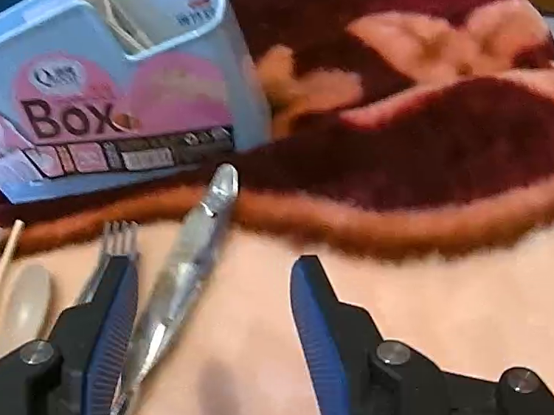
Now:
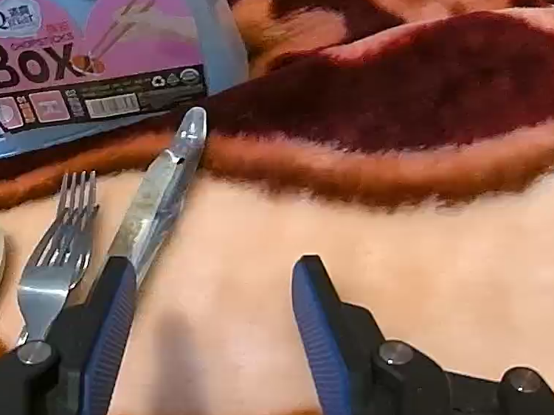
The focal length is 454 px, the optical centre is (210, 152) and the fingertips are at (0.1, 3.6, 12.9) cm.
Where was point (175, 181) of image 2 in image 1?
[210, 233]
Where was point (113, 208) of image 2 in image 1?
[153, 256]
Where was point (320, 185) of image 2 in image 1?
[338, 239]
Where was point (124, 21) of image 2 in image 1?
[162, 85]
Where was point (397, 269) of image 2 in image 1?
[404, 315]
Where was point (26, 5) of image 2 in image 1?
[71, 66]
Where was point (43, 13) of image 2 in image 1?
[87, 74]
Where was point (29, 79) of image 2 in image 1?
[70, 132]
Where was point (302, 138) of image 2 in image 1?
[323, 196]
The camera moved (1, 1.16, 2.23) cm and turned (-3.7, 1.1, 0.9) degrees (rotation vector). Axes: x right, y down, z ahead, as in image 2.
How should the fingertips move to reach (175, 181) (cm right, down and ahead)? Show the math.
Same point in image 1: (210, 233)
Lens distortion: small
Without the rotation = (210, 233) rotated by (3.7, -1.1, -0.9) degrees = (202, 203)
Disparity in x = 202 - 175 = 27 px
Pixels from centre = 202 - 210 = -8 px
Depth = (focal length * move right - pixels from centre * move ahead) / disparity = (454 * 1 - (-8) * 2.23) / 27 = (454 - (-17.84)) / 27 = 471.84 / 27 = 17.5 cm
Right of the camera = (x - centre x) * depth / focal length = (175 - 210) * 17.5 / 454 = -1.3 cm
Down from the camera = (y - centre y) * depth / focal length = (181 - 152) * 17.5 / 454 = 1.1 cm
From the fingertips = (right, down, depth) - fingertips = (-1.3, 1.1, 17.5) - (0.1, 3.6, 12.9) = (-1.4, -2.5, 4.6) cm
Between the fingers? no
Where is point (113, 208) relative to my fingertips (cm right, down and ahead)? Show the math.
Same point in image 1: (153, 256)
Lens distortion: small
Without the rotation = (153, 256) rotated by (3.7, -1.1, -0.9) degrees = (146, 227)
Disparity in x = 146 - 113 = 33 px
Pixels from centre = 146 - 210 = -64 px
Depth = (focal length * move right - pixels from centre * move ahead) / disparity = (454 * 1 - (-64) * 2.23) / 33 = (454 - (-142.72)) / 33 = 596.72 / 33 = 18.1 cm
Right of the camera = (x - centre x) * depth / focal length = (113 - 210) * 18.1 / 454 = -3.9 cm
Down from the camera = (y - centre y) * depth / focal length = (208 - 152) * 18.1 / 454 = 2.2 cm
From the fingertips = (right, down, depth) - fingertips = (-3.9, 2.2, 18.1) - (0.1, 3.6, 12.9) = (-4.0, -1.4, 5.2) cm
Between the fingers? no
